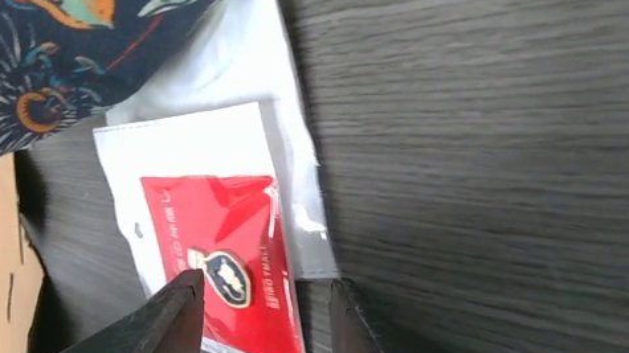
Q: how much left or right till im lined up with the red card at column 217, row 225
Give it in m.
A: left by 0.017 meters
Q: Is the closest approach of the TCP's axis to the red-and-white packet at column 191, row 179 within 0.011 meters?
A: no
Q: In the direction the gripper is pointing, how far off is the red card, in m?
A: 0.029 meters
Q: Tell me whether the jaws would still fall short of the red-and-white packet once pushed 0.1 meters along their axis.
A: no
